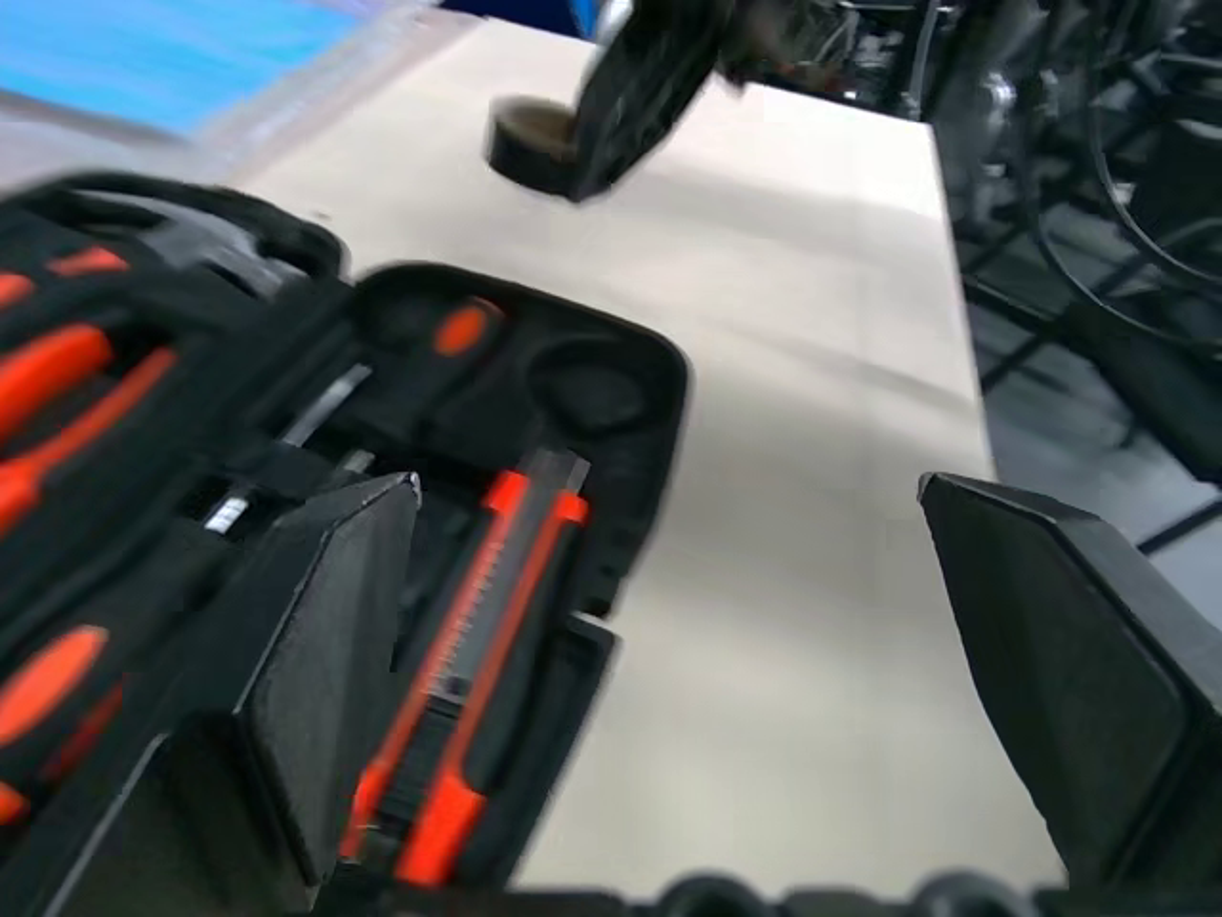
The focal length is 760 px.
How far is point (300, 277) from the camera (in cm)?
29.0
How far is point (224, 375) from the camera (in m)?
0.24
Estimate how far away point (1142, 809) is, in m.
0.06
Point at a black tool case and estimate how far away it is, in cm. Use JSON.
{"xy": [249, 725], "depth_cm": 5.8}
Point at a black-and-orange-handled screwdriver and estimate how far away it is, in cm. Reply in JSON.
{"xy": [455, 726], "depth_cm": 17.7}
